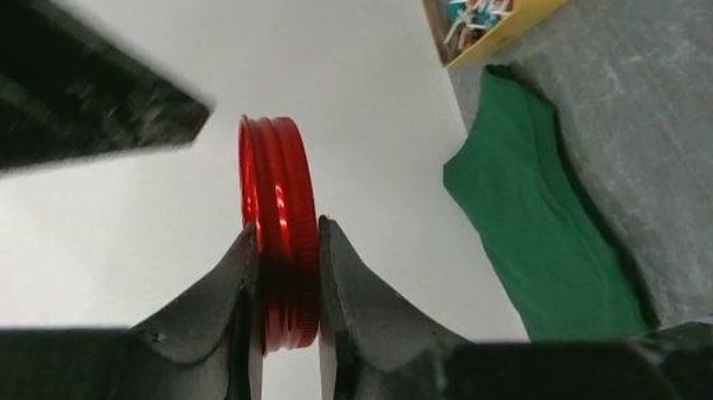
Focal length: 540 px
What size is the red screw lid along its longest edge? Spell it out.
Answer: Two inches
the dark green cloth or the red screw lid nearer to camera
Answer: The red screw lid
